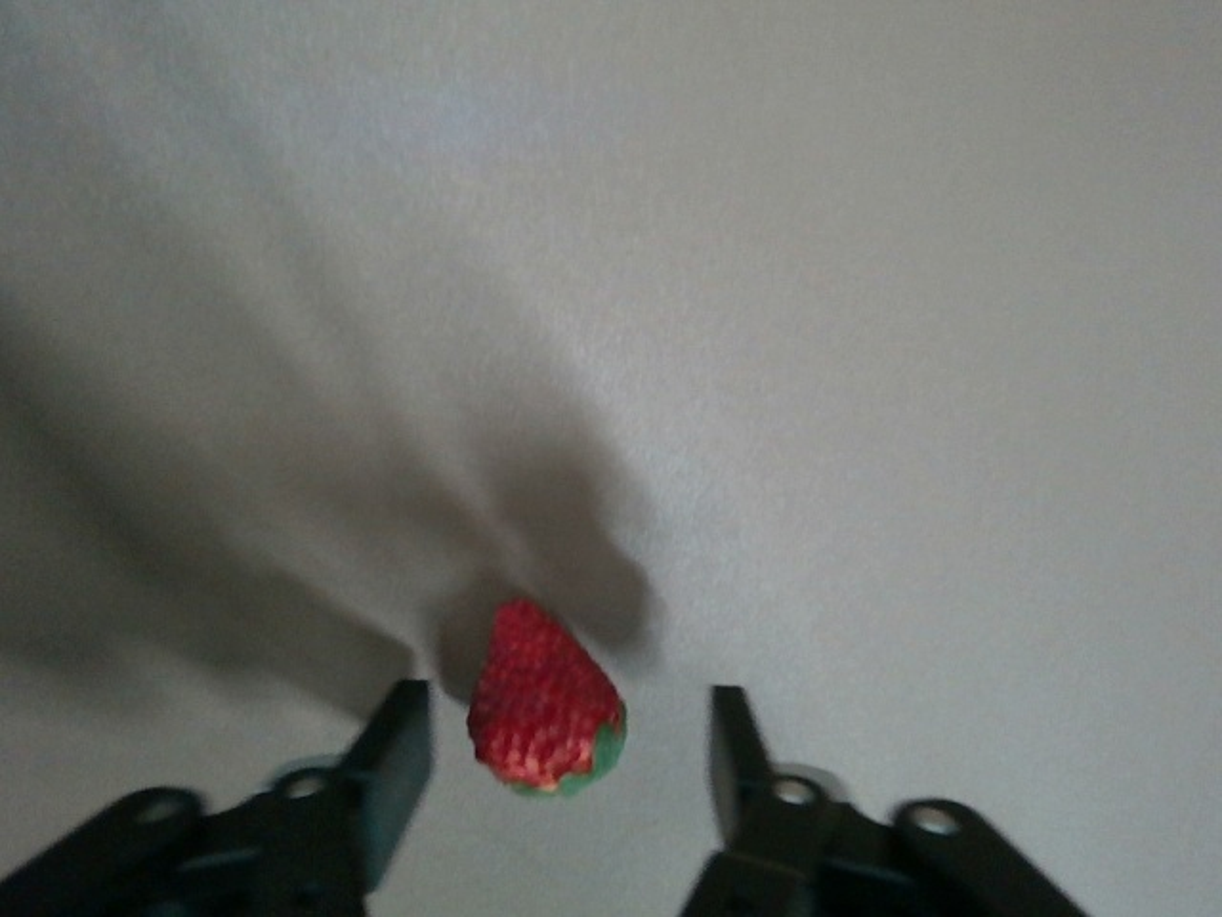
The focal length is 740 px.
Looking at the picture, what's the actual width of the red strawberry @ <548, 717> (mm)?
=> 27 millimetres
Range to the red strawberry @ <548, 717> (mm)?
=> 124 millimetres
